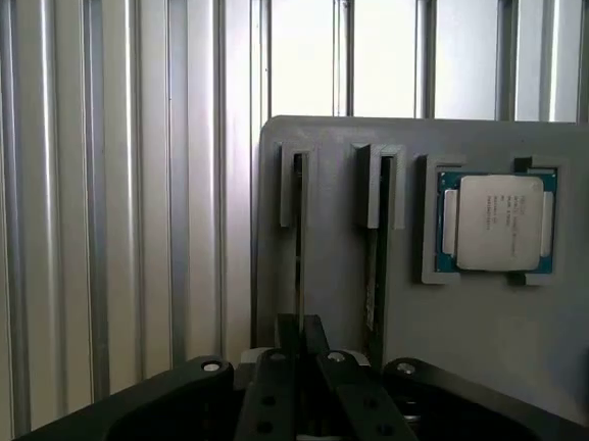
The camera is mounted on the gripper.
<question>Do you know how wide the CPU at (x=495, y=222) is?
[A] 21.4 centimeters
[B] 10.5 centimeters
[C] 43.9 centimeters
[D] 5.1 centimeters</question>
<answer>[D]</answer>
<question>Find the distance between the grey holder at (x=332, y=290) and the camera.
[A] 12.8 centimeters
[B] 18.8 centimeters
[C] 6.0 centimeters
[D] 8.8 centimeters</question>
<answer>[B]</answer>
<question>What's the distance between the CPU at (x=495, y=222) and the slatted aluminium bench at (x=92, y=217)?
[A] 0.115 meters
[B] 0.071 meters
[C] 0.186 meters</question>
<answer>[C]</answer>
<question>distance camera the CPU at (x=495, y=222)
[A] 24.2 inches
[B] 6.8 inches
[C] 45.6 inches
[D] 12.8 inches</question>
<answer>[B]</answer>
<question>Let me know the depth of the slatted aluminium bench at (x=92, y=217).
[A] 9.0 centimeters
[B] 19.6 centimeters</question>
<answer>[B]</answer>
